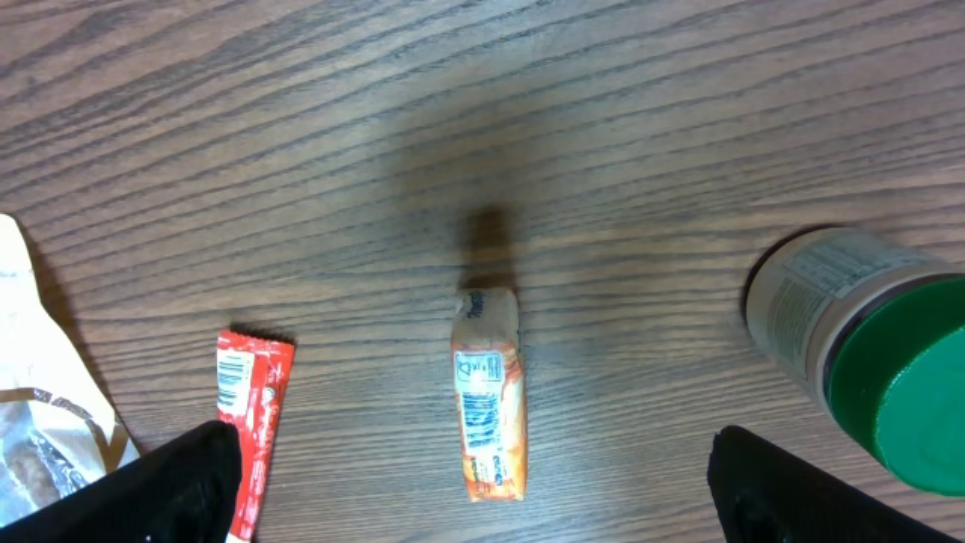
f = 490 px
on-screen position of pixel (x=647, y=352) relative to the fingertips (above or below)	above
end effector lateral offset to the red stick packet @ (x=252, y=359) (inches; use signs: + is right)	-4
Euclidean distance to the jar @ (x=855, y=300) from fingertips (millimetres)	143
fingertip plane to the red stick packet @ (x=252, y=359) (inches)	5
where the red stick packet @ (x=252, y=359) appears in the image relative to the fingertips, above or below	above
